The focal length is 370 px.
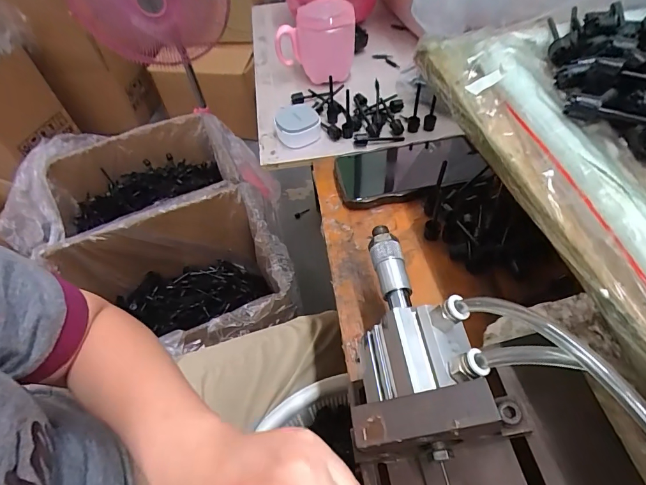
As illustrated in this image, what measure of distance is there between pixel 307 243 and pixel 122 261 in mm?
623

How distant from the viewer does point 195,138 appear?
102.7 cm

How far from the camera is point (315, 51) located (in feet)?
1.818

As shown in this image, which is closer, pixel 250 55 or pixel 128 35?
pixel 128 35

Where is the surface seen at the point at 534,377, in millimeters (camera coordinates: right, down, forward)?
(134, 85, 237)

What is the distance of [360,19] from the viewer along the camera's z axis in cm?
64.7

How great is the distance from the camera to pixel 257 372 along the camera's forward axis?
0.474 metres

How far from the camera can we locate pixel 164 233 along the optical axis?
817mm

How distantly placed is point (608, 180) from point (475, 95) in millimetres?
117

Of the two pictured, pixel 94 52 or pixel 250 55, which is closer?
pixel 250 55

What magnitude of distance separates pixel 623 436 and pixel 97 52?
6.132 ft

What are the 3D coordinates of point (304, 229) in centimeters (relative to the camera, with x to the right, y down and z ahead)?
(-6.4, -4.5, 131.2)

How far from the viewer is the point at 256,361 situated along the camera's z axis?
0.481 m

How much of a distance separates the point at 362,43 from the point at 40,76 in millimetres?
1483

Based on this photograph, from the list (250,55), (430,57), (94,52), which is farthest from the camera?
(94,52)

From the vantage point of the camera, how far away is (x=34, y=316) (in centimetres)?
24.7

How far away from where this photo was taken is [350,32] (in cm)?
49.9

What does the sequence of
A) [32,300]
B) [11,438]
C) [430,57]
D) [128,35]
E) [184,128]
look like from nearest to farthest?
[11,438]
[32,300]
[430,57]
[128,35]
[184,128]

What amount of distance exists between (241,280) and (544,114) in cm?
81.5

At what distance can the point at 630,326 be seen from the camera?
0.161 meters

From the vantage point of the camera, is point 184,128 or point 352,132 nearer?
point 352,132

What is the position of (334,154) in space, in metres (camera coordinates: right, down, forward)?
(0.014, -0.109, 0.464)
